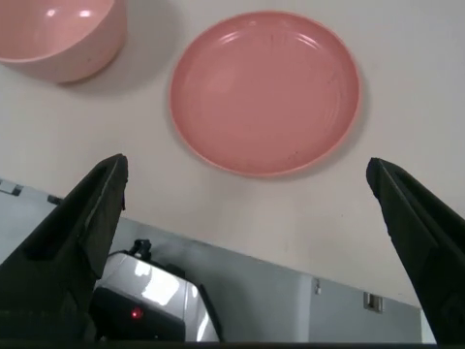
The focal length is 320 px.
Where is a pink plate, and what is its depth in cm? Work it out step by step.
Position in the image: (264, 91)
Edges: (170, 94), (359, 94)
Size in the image = 359 - 170 = 189 px
Physical size ≈ 18.1 cm
Depth = focal length · physical size / size in the image = 320 · 18.1 / 189 = 30.6 cm
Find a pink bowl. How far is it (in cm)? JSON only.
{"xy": [51, 38], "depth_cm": 36.4}
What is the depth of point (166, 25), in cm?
37.3
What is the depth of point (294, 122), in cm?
31.1
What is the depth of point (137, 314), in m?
0.941
